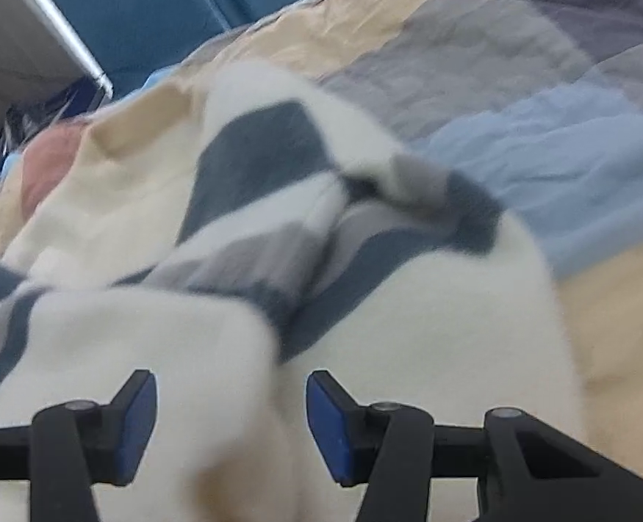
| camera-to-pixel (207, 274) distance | 32 centimeters |
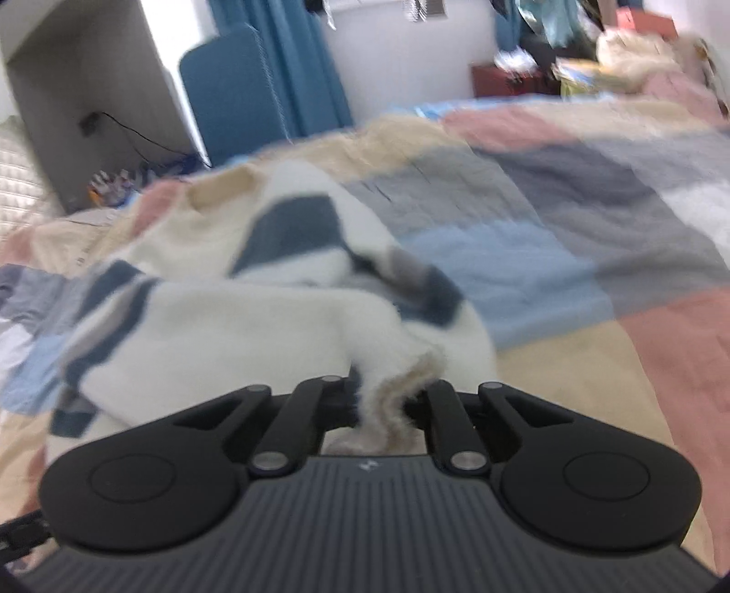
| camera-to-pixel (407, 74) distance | 196 centimeters |
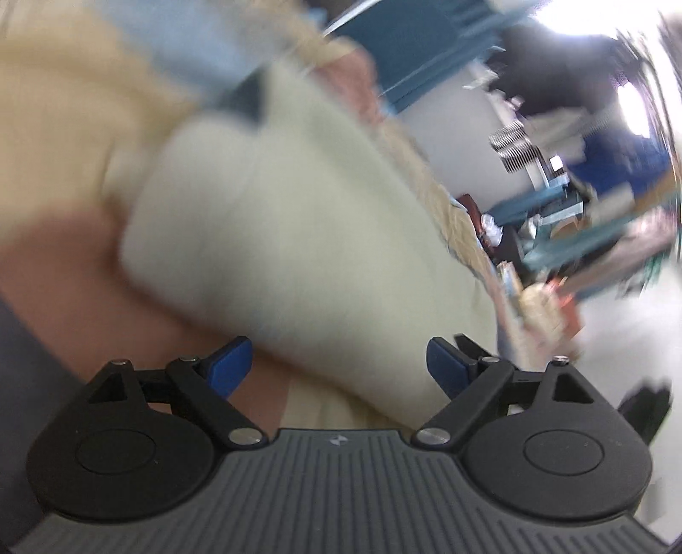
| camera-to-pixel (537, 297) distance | 193 centimeters |
